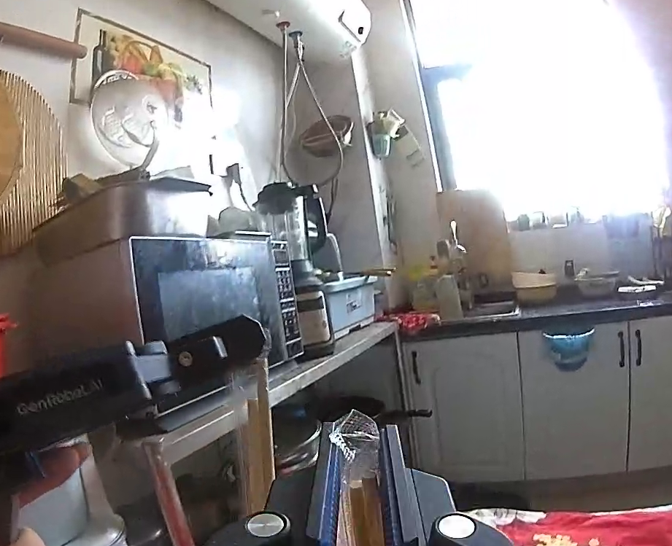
**Question:** what depth is the spot at (x=650, y=183) at
Answer in meters. A rough figure will do. Leave out the unit.
**Answer:** 1.7

**Question:** what depth is the spot at (x=388, y=28) at
Answer in meters. A rough figure will do. Leave out the unit.
**Answer:** 2.2

**Question:** what depth is the spot at (x=522, y=66) at
Answer in meters. A rough figure will do. Leave out the unit.
**Answer:** 2.0

**Question:** what depth is the spot at (x=152, y=206) at
Answer in meters. A rough figure will do. Leave out the unit.
**Answer:** 0.6

**Question:** what depth is the spot at (x=469, y=217) at
Answer in meters. A rough figure will do. Leave out the unit.
**Answer:** 2.0

**Question:** what depth is the spot at (x=396, y=142) at
Answer in meters. A rough figure will do. Leave out the unit.
**Answer:** 2.1

